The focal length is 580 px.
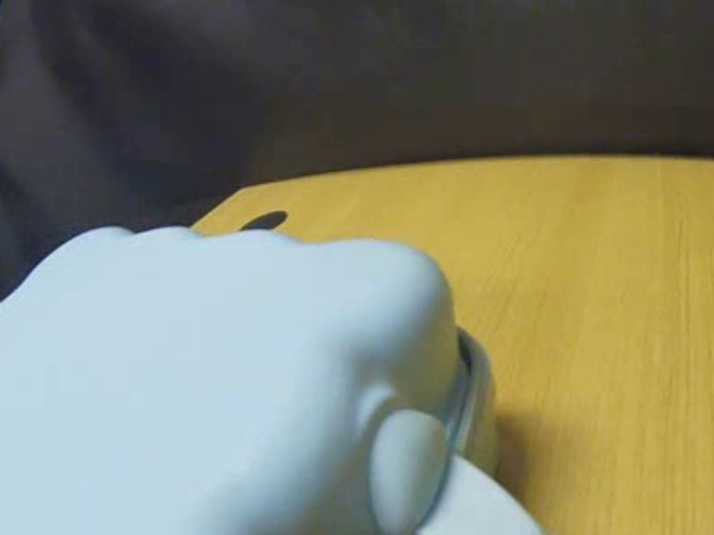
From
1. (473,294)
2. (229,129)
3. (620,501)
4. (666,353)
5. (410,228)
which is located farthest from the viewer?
(229,129)

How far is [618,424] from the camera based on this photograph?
230mm

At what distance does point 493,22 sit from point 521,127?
13.2 centimetres

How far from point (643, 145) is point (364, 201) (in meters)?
0.280

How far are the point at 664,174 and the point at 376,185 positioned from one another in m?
0.285

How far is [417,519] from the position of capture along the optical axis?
5.16 inches

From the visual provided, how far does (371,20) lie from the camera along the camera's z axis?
53.4cm

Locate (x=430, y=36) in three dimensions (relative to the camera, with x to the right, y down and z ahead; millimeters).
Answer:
(44, -258, 528)

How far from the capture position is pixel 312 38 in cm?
56.7

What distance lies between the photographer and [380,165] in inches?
25.42

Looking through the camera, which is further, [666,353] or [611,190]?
[611,190]

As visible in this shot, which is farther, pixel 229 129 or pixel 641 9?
pixel 229 129

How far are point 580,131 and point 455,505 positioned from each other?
497 millimetres

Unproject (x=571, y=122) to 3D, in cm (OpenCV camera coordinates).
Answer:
(19.5, -17.1, 53.3)

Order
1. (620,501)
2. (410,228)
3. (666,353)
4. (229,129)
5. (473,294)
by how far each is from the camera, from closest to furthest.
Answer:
(620,501)
(666,353)
(473,294)
(410,228)
(229,129)

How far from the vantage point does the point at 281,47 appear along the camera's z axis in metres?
0.585

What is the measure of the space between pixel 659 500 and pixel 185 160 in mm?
707

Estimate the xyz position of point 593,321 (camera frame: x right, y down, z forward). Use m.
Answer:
(0.133, 0.033, 0.304)

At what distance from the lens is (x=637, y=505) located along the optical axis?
18.9 cm

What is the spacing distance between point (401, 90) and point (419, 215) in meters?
0.174

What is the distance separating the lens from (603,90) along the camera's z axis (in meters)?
0.498

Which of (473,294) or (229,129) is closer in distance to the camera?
(473,294)

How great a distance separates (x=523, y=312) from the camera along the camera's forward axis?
33.2cm
